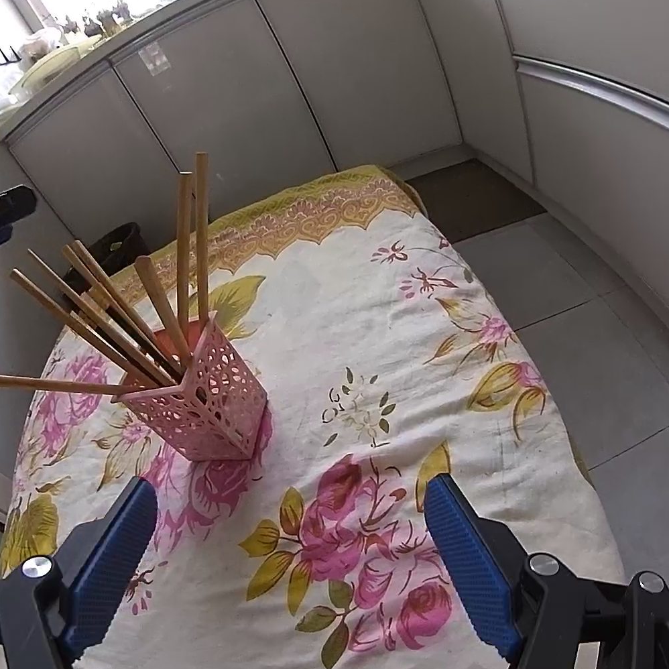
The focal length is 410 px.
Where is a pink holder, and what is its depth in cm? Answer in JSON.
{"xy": [211, 414], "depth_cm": 29.2}
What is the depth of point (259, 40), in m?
0.79
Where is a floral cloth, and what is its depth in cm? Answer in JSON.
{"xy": [293, 647], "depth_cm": 22.0}
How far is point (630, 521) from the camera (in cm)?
39.4
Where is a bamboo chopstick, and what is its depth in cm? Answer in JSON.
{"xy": [200, 157], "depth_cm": 24.4}
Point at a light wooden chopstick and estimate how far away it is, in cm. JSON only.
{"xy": [6, 381], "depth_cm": 23.2}
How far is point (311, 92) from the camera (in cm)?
90.8
